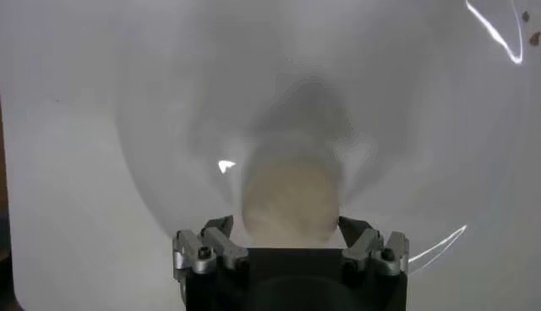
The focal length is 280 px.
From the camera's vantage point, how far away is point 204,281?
0.14m

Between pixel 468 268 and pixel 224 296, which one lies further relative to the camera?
pixel 468 268

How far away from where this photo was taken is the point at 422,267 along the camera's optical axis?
26.4cm

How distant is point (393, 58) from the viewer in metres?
0.23

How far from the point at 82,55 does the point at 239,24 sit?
13.6cm

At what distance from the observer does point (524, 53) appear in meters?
0.23

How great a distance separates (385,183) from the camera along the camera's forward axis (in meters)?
0.25

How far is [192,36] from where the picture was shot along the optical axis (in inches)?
8.60

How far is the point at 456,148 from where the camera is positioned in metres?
0.24

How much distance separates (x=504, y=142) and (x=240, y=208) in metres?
0.24

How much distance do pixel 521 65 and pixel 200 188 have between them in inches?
11.64

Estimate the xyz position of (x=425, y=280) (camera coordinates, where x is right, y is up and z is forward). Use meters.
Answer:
(0.148, -0.121, 0.267)

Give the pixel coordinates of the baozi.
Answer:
[292,199]

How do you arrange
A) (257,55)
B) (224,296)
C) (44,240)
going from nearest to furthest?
1. (224,296)
2. (257,55)
3. (44,240)

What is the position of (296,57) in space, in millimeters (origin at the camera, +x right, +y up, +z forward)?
(19, 82, 228)

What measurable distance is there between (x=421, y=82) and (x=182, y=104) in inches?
7.89

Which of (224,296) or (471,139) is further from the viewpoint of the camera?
(471,139)

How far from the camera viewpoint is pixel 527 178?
0.25m
